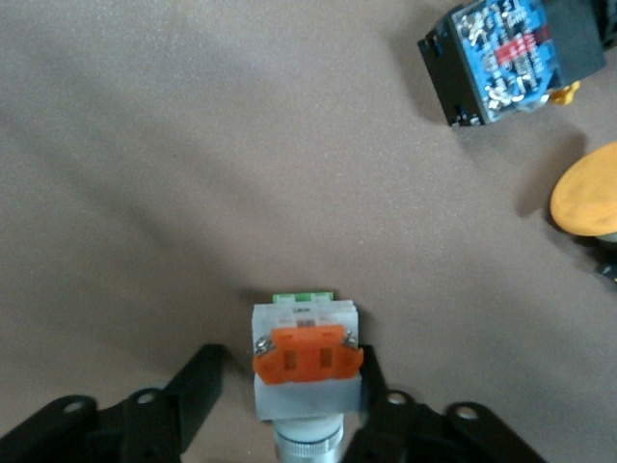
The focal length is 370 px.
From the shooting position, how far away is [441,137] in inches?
5.37

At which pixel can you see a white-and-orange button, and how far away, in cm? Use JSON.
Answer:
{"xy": [306, 362], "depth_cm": 12.0}

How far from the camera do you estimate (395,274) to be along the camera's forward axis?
14.8 centimetres

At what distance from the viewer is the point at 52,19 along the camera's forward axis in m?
0.118

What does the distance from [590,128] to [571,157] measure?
0.012 m

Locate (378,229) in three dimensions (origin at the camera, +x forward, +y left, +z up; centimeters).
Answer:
(14.3, -2.5, 0.3)

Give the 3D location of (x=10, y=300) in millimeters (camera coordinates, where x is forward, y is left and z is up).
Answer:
(138, 112, -24)

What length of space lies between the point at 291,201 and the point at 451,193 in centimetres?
6.1

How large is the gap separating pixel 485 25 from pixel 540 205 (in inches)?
2.98

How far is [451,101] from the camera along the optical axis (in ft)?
0.409

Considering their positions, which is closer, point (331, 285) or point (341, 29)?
point (341, 29)

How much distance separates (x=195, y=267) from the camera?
0.461 ft

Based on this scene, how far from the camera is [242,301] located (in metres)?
0.145

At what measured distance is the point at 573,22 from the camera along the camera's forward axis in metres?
0.103

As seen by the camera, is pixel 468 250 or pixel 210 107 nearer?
pixel 210 107

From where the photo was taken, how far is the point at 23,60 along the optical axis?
12.0 cm

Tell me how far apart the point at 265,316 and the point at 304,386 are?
0.085 ft
